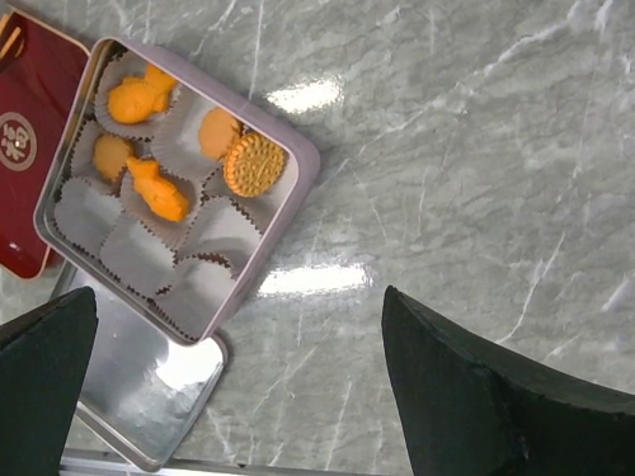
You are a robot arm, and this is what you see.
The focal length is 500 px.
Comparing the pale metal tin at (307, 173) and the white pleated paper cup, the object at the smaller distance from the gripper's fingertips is the pale metal tin.
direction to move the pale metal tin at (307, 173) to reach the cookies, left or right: left
